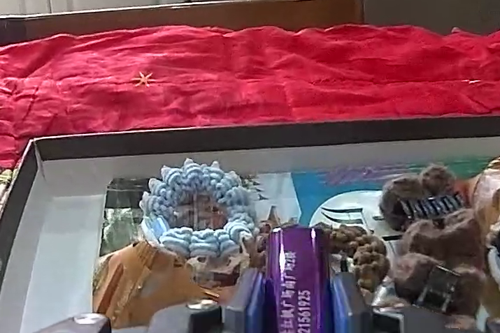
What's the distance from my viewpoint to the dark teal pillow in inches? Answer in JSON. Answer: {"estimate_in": null}
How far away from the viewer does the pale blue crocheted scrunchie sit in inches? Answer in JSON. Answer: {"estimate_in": 10.1}
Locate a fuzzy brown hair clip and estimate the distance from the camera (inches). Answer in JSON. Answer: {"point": [443, 252], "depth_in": 9.2}
